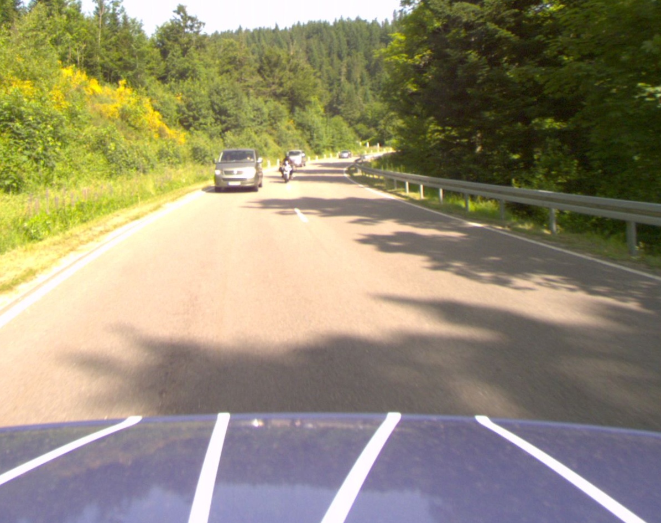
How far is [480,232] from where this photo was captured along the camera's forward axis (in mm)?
11564

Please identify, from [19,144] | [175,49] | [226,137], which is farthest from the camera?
[175,49]

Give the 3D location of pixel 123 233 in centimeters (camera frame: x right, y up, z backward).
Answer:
(-469, 54, -1069)

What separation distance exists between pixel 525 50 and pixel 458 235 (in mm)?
16848

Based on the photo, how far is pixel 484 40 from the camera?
82.3 ft

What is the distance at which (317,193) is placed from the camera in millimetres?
21759

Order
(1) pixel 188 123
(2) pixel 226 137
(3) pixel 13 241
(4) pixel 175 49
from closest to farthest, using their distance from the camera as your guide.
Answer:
(3) pixel 13 241, (1) pixel 188 123, (2) pixel 226 137, (4) pixel 175 49

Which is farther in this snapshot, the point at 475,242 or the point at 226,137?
the point at 226,137

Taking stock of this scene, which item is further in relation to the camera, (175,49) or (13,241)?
(175,49)

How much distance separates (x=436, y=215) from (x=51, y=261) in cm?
990

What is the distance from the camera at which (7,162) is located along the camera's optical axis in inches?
487

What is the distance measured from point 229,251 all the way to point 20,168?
809 cm

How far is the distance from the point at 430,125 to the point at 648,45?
68.2ft

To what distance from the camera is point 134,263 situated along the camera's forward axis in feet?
25.5

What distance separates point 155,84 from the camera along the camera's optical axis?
61.9 meters

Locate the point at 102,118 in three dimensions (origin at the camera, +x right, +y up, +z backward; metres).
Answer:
(-17.63, 10.61, -34.94)

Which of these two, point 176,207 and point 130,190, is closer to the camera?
point 176,207

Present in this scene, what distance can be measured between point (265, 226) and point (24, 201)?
20.5ft

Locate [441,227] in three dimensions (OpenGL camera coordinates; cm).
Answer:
(230, 80, -1206)

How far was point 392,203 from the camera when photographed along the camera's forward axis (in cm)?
1761

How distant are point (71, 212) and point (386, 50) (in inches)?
1048

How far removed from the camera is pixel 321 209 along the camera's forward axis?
15691mm

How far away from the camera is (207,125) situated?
5631 cm
